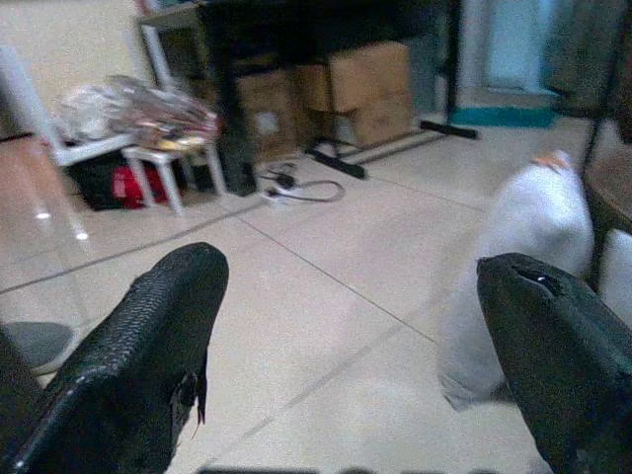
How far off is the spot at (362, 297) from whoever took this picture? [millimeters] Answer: 973 millimeters
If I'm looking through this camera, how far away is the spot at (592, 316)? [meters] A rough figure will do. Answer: 0.07 meters
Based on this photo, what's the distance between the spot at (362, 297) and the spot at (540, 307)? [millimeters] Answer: 910 millimeters
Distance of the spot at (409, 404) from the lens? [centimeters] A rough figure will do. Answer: 72 centimeters
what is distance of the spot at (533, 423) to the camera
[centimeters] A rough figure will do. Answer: 8 centimeters
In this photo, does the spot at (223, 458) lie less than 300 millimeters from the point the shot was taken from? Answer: No
